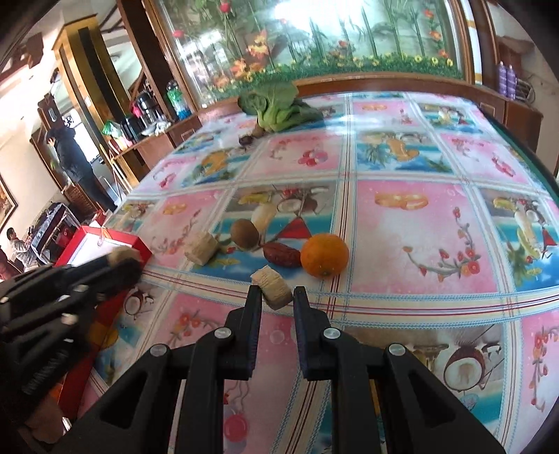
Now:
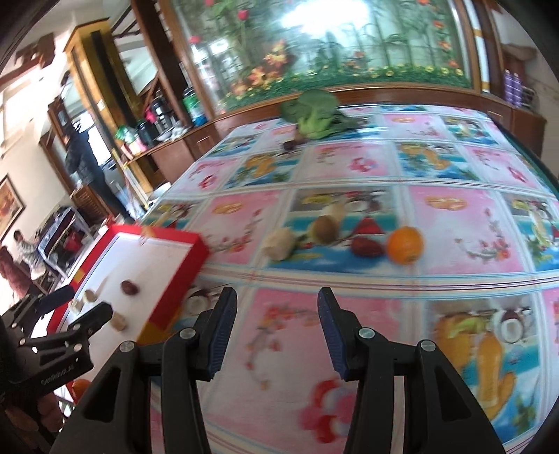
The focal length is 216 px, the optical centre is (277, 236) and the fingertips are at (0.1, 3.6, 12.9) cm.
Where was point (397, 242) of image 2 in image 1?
[307, 251]
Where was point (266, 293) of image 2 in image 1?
[183, 298]
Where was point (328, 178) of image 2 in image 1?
[271, 175]
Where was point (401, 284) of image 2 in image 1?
[316, 301]
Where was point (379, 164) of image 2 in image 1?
[331, 157]
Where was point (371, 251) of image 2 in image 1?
[286, 261]
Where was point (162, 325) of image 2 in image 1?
[106, 323]
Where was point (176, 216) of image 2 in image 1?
[135, 217]
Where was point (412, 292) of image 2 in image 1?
[326, 312]
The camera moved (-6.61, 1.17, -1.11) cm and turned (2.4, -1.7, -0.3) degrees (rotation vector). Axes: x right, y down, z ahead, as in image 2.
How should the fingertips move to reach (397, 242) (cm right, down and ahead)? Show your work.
In image 1: (307, 251)
Lens distortion: too large to triangulate
Estimated depth ≈ 14.3 cm
Right of the camera ≈ 8.9 cm
Down from the camera ≈ 0.5 cm
From the fingertips = (right, down, depth) − fingertips = (8.9, 0.5, 14.3) − (0.1, 3.6, 12.9) = (8.8, -3.1, 1.4) cm
Is that point where the fingertips would close? no
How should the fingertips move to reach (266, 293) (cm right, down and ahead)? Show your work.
In image 1: (183, 298)
Lens distortion: too large to triangulate
Estimated depth ≈ 17.7 cm
Right of the camera = (x − centre x) × depth ÷ focal length = (266 − 277) × 17.7 ÷ 216 = -0.9 cm
Down from the camera = (y − centre y) × depth ÷ focal length = (293 − 236) × 17.7 ÷ 216 = 4.7 cm
From the fingertips = (right, down, depth) − fingertips = (-0.9, 4.7, 17.7) − (0.1, 3.6, 12.9) = (-1.0, 1.1, 4.8) cm
Is that point where the fingertips would close? no
